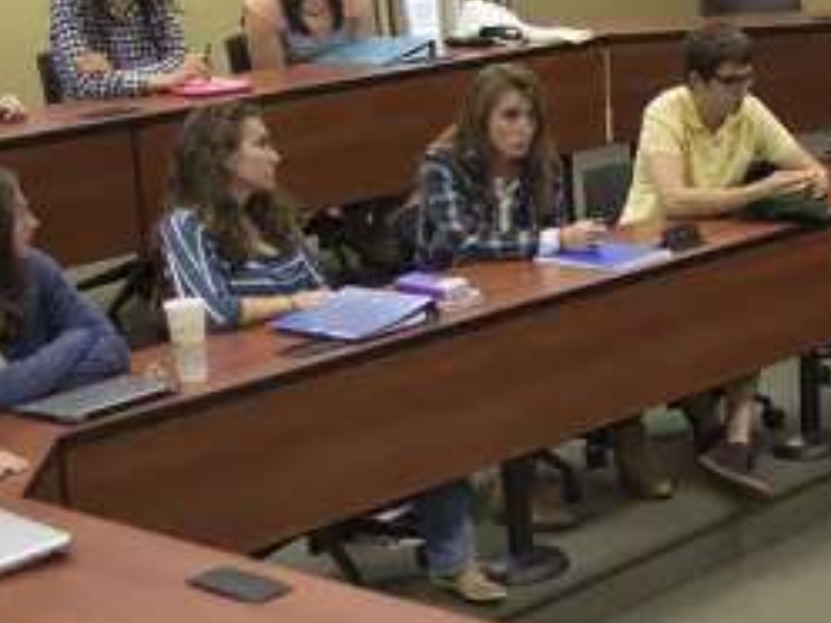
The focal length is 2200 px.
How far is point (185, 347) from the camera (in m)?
4.492
